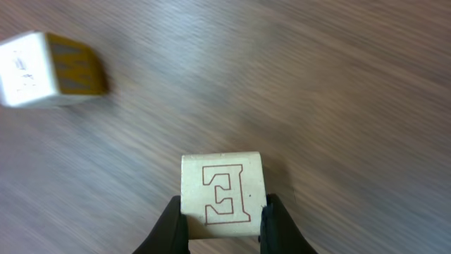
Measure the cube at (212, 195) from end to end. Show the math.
Physical size ≈ 3.3 cm
Edge pixels: (181, 197), (265, 193)
Apparent size = √((265 - 181)² + (197 - 193)²) = 84 px
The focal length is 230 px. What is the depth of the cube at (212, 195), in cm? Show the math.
Distance = focal length · physical size / apparent size = 230 · 3.3 / 84 = 9.0 cm
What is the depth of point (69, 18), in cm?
13.2
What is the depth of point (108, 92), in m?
0.13
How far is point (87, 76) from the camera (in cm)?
12.4
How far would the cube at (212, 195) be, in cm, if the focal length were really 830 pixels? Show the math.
Distance = focal length · physical size / apparent size = 830 · 3.3 / 84 = 32.6 cm
